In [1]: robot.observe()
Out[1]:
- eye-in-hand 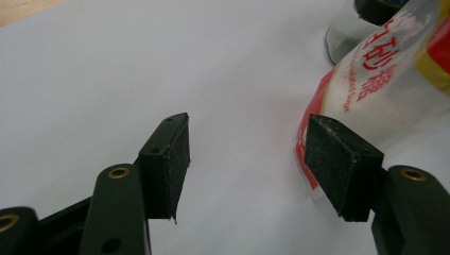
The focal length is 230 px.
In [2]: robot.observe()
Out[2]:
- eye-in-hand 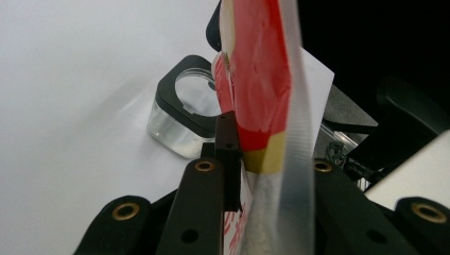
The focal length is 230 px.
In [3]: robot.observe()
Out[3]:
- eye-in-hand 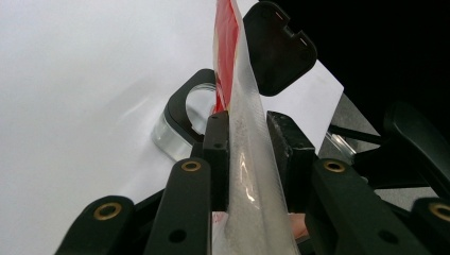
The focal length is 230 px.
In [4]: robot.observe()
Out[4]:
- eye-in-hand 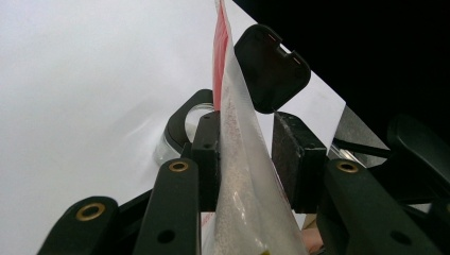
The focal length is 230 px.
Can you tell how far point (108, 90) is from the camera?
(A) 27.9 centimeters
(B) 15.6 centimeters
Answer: A
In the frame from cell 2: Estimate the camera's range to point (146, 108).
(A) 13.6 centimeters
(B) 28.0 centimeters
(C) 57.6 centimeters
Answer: B
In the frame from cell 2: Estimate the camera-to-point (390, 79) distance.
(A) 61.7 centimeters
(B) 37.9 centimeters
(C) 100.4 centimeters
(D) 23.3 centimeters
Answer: B
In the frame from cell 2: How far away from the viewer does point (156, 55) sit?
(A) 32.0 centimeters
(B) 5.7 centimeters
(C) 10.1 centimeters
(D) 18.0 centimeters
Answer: A
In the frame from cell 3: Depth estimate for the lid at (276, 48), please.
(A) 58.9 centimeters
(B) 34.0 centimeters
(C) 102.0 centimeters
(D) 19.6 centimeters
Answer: D
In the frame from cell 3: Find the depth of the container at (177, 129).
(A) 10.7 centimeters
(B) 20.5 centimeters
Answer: B
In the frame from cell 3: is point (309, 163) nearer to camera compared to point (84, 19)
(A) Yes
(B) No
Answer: A
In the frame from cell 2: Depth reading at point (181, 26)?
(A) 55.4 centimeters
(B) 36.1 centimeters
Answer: B
